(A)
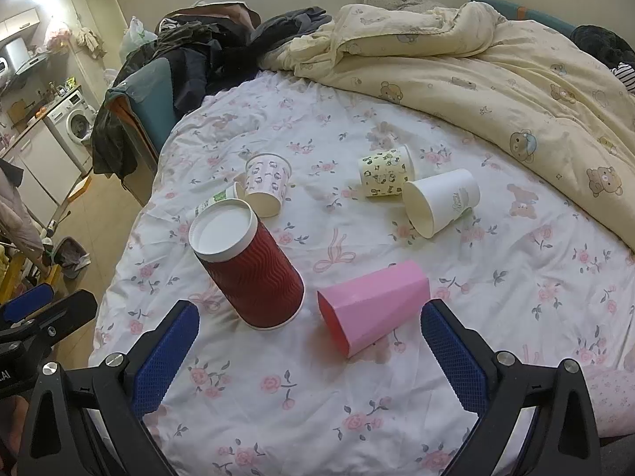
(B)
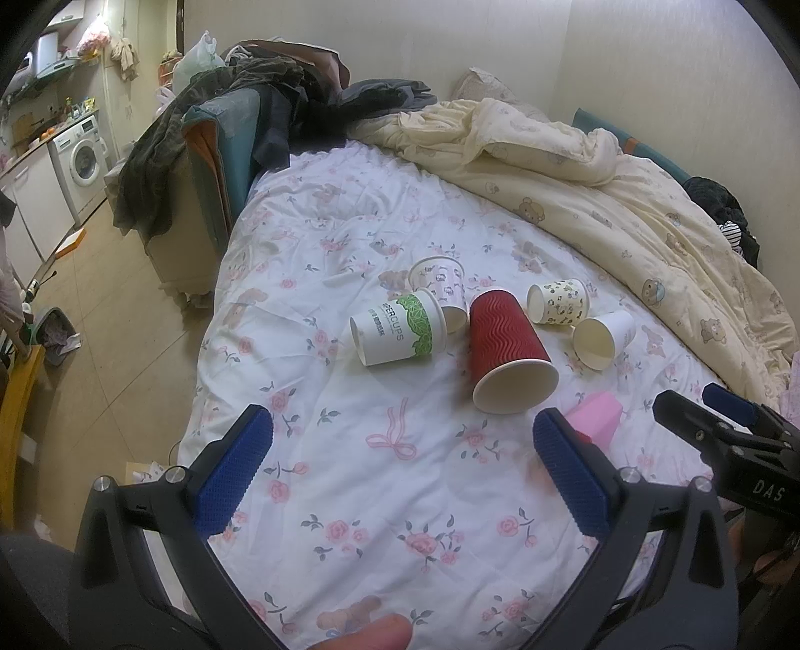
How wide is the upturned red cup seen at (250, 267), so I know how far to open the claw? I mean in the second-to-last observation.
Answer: The real-world width of the upturned red cup seen at (250, 267) is close to 64mm.
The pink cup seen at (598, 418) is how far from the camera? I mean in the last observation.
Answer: The distance between the camera and the pink cup seen at (598, 418) comes out to 244mm.
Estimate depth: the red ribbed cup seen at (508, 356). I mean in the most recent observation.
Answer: In camera coordinates, the red ribbed cup seen at (508, 356) has a depth of 261mm.
